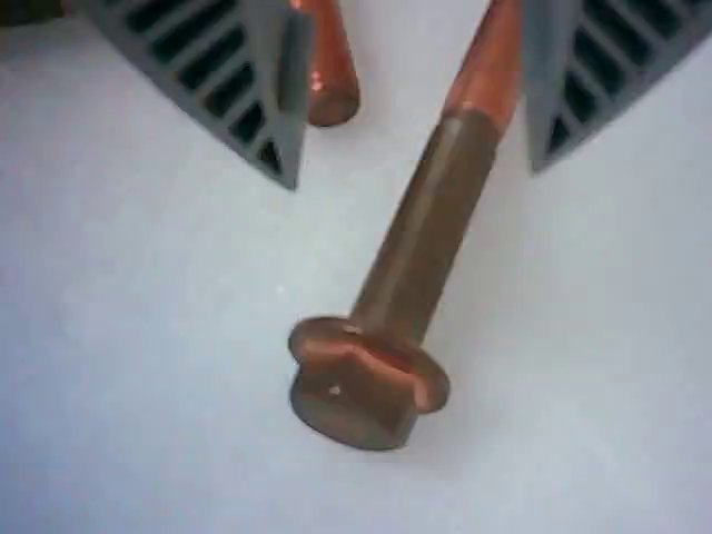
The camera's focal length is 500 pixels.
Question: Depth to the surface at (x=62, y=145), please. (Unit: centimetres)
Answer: It's roughly 17.5 cm from the lens.

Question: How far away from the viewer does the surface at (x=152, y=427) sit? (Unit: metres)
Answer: 0.136 m.

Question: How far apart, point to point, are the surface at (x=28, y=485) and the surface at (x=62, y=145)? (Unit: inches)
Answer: Estimated: 4.3 in.

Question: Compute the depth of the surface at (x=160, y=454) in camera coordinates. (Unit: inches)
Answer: 5.3 in from the camera.

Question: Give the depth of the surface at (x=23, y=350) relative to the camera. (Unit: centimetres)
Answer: Roughly 14.5 cm from the viewpoint.

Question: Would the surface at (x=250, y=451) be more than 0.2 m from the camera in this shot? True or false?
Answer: False.

